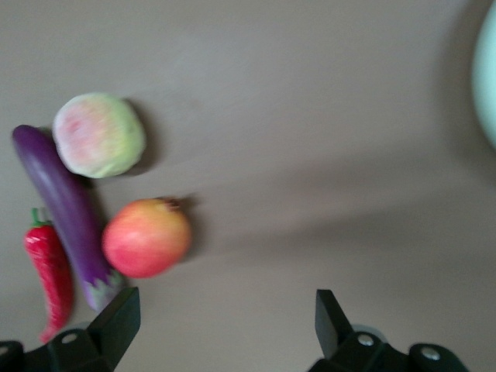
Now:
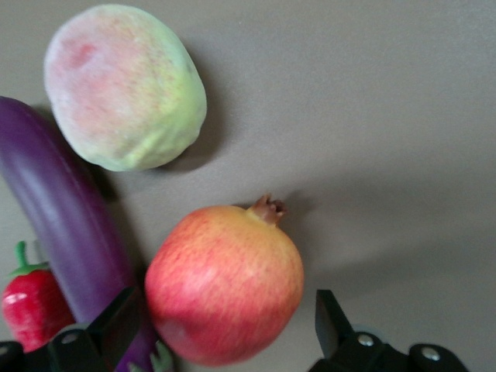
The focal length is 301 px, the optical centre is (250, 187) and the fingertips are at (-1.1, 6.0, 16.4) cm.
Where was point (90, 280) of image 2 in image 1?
[76, 233]
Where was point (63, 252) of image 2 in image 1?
[61, 217]
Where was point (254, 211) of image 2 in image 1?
[160, 205]
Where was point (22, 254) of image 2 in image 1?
[35, 215]
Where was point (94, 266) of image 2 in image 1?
[79, 226]
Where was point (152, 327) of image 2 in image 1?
[107, 259]
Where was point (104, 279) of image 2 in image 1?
[83, 233]
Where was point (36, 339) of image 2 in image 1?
[45, 263]
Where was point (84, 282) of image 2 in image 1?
[73, 234]
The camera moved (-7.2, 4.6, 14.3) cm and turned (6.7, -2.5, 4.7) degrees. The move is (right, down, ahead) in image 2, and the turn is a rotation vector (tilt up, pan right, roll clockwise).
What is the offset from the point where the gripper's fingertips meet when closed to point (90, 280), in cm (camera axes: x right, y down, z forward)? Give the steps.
In image 1: (76, 233)
Lens distortion: small
Without the rotation = (76, 233) rotated by (-6.7, 2.5, -4.7) degrees = (94, 282)
Shift in x = 94 - 90 = 4 px, too small to triangulate
Depth: about 16.7 cm
Right of the camera: about -9.0 cm
Down from the camera: about 5.3 cm
Offset = (right, down, depth) - fingertips = (-9.0, 5.3, 16.7) - (-1.1, 6.0, 16.4) = (-7.9, -0.7, 0.3) cm
Between the fingers? no
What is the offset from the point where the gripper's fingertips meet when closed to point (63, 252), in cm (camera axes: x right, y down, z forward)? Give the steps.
In image 1: (61, 217)
Lens distortion: small, but there's too little parallax to triangulate reliably
Depth: about 16.6 cm
Right of the camera = (x - centre x) * depth / focal length = (63 - 250) * 16.6 / 301 = -10.3 cm
Down from the camera = (y - centre y) * depth / focal length = (252 - 187) * 16.6 / 301 = 3.6 cm
Offset = (right, down, depth) - fingertips = (-10.3, 3.6, 16.6) - (-1.1, 6.0, 16.4) = (-9.2, -2.4, 0.2) cm
Between the fingers? no
